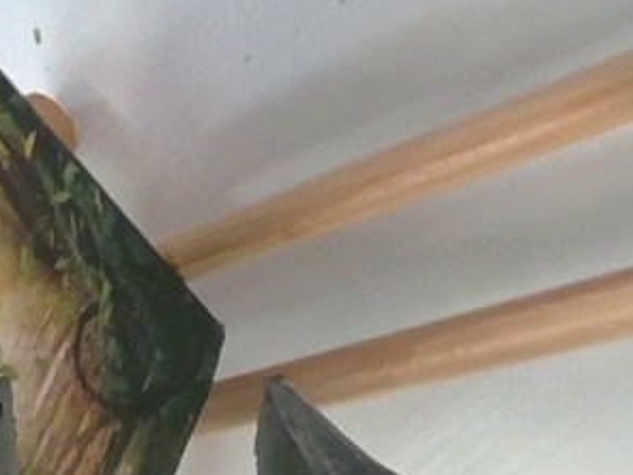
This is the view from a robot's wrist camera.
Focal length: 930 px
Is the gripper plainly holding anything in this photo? No, nothing can be clearly seen held in a gripper here.
How much distance separates the camera from point (395, 291) in metres? Answer in a sentence. It's about 0.284m away.
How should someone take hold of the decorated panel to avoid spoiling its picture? Grip it gently by its edges so that nothing rubs or scratches the decorated face.
Compare the depth of point (393, 353) and point (331, 104). Which is farther? Answer in a sentence. The farther one is point (331, 104).
Is it the case that point (215, 256) lies farther from the camera than point (16, 136)? yes
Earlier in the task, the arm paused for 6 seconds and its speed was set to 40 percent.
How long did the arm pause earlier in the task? The arm paused for 6 seconds.
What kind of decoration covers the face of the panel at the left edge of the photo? It has a painted-looking design of green leaf-like strokes with yellow and brown streaks.
Say which is more distant from the camera: point (432, 448) or the slats at (627, 76). Answer in a sentence. That's point (432, 448).
